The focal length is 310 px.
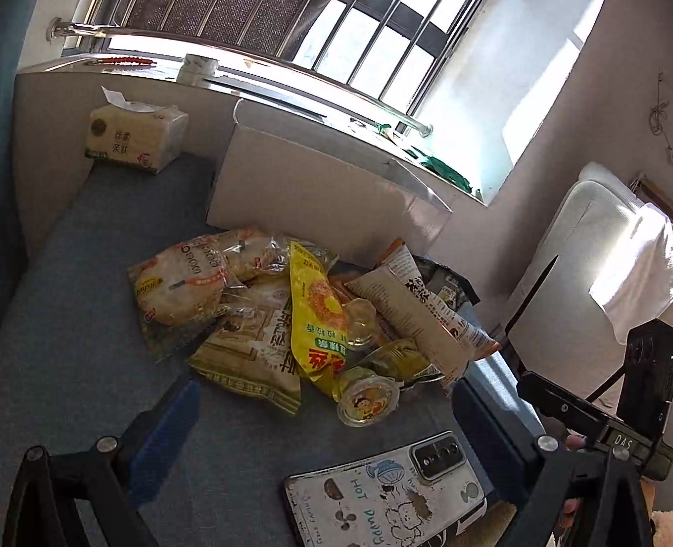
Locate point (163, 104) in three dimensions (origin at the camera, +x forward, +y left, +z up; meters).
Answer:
(0.390, 0.284, 0.288)

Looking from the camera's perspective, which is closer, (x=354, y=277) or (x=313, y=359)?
(x=313, y=359)

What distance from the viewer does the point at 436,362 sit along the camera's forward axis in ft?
0.881

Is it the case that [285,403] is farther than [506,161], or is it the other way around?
[506,161]

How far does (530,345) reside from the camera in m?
0.809

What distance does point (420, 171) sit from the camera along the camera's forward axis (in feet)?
2.146

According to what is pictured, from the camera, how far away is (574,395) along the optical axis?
14.3cm

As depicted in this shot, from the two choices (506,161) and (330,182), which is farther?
(506,161)

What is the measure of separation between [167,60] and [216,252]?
916mm

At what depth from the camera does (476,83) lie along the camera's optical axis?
33.02 inches

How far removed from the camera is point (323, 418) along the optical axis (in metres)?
0.202

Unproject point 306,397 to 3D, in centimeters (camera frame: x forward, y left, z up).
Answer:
(21.0, 2.2, -9.1)

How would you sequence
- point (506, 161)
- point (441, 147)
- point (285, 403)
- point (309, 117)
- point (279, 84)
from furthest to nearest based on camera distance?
point (441, 147)
point (279, 84)
point (506, 161)
point (309, 117)
point (285, 403)

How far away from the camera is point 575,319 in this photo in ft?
2.035

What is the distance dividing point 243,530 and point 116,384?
117 mm

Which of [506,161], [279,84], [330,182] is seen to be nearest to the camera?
[330,182]

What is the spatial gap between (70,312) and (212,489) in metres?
0.160

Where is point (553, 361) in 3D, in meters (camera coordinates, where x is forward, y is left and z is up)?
(0.712, -0.654, -0.250)

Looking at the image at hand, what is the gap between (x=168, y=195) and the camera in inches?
12.97

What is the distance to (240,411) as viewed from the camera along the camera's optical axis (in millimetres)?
177

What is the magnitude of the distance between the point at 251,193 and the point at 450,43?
1159 millimetres

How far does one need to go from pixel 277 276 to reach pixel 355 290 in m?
0.097

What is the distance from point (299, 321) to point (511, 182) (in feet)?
2.706
